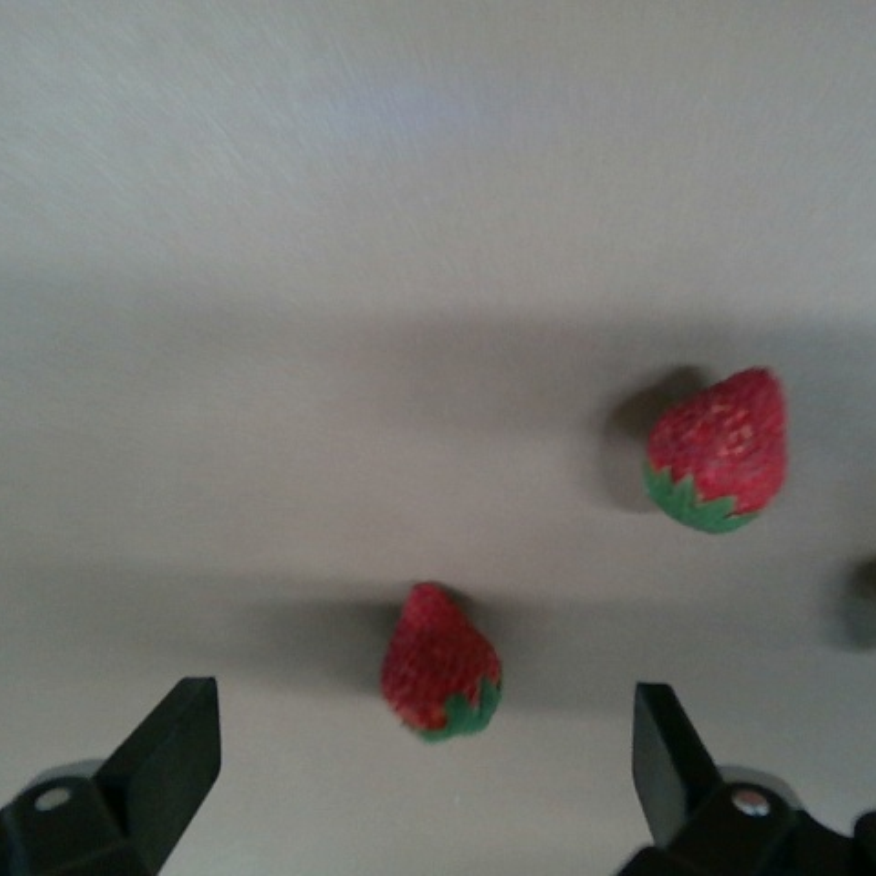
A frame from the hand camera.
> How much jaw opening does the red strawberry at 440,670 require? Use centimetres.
3.5 centimetres
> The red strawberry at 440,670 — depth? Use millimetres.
179 millimetres
